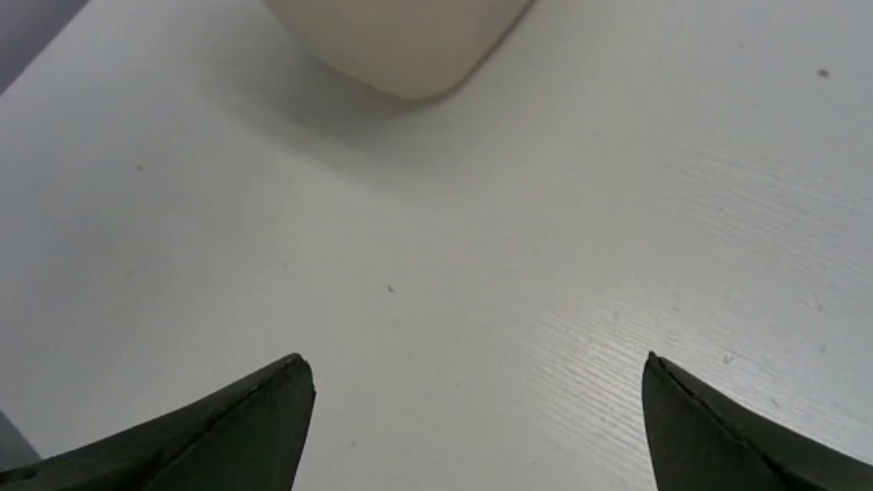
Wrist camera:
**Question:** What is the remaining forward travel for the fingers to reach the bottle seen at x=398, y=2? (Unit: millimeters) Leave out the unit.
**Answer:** 295

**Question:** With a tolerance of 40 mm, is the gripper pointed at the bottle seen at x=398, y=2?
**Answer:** No

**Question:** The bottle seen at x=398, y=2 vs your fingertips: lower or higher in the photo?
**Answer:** Higher

